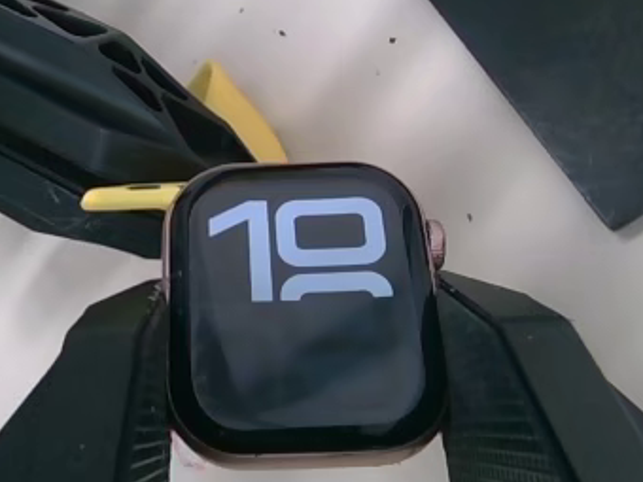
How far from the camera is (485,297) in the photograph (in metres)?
0.092

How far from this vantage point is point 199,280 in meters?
0.094

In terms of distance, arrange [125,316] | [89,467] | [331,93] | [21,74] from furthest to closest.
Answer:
[331,93] → [21,74] → [125,316] → [89,467]

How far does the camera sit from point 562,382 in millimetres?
72

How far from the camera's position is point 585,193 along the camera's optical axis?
0.450ft

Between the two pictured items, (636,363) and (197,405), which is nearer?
(197,405)

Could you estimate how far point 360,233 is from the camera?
0.321 ft

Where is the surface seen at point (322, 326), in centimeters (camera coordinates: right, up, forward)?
(0.0, -1.0, 9.3)

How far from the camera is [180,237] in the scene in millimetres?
96

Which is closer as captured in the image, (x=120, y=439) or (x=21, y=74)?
(x=120, y=439)

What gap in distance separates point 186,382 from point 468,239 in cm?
7.6

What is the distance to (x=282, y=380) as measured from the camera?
0.295 feet

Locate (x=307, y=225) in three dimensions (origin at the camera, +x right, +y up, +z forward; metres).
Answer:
(-0.002, 0.002, 0.098)

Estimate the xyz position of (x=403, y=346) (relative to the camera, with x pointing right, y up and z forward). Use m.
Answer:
(0.010, -0.013, 0.092)

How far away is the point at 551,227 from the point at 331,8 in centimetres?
7.5

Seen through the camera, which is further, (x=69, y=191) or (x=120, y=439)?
(x=69, y=191)

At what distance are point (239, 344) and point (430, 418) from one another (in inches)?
0.94

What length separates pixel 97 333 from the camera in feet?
0.264

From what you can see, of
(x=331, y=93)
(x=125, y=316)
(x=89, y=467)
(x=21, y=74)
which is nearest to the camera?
(x=89, y=467)

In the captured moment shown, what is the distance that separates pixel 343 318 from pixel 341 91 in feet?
0.291

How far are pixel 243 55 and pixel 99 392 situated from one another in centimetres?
13.1

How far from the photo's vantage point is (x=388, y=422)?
0.089m

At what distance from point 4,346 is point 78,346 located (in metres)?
0.131
